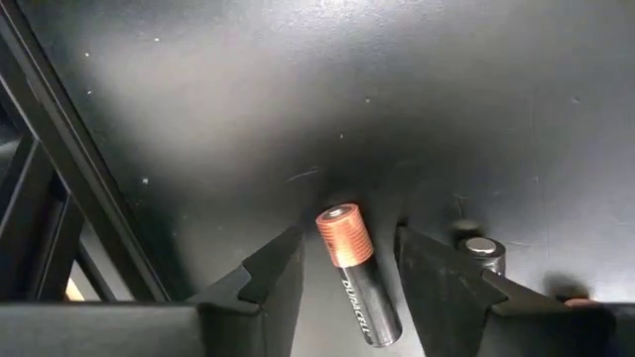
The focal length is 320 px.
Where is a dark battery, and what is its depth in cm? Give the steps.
Position in the image: (340, 223)
Opposite edges: (343, 282), (378, 269)
Apparent size = √((378 - 343)² + (282 - 269)²) = 37 px
Physical size ≈ 1.2 cm
Distance from the camera = focal length × physical size / apparent size = 320 × 1.2 / 37 = 10.4 cm
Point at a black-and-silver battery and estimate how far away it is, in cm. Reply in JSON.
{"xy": [486, 249], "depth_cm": 9.7}
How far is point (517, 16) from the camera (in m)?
0.083
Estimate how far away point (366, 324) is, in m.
0.109
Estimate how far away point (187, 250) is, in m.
0.126
